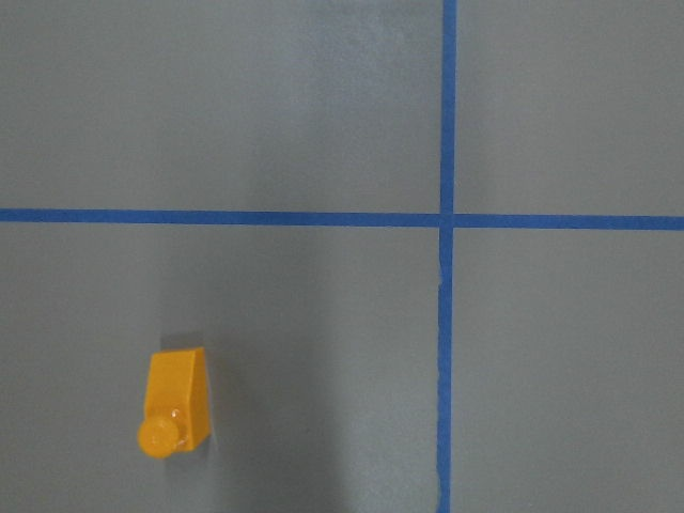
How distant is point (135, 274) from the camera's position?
36.4cm

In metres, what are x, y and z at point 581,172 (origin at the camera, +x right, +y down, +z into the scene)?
(0.170, -0.059, 0.352)

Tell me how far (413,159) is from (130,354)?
0.250 metres

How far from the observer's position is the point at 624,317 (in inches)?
13.70

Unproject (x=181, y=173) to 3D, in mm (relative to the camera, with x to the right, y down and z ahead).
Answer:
(-119, -60, 364)

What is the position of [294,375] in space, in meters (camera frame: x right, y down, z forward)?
(-0.035, 0.087, 0.357)

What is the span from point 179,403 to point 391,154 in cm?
22.4

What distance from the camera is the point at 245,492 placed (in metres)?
0.356

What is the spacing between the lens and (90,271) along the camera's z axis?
365 mm

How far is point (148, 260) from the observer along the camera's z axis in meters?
0.364

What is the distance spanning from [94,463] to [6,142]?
9.75 inches

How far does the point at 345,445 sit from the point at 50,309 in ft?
0.784

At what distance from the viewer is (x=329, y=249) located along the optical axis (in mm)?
358

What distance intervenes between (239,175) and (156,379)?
0.154m

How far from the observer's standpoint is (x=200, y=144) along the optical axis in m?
0.364

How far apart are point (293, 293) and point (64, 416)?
7.55 inches

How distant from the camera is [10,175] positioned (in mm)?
370

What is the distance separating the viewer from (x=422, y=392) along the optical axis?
1.156 ft
